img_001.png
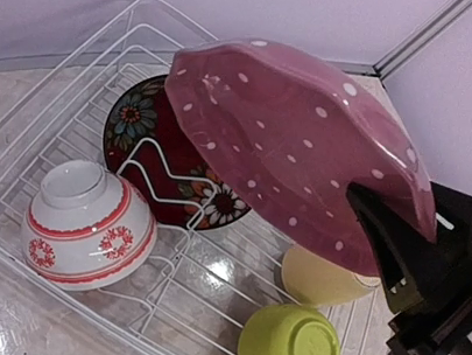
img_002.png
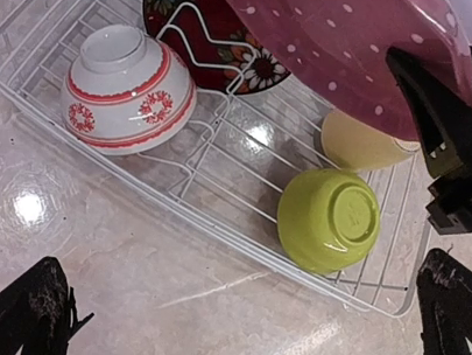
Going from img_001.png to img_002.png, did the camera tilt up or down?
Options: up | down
down
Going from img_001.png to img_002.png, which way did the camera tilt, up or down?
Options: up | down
down
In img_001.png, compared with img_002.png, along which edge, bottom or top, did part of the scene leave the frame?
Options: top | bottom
bottom
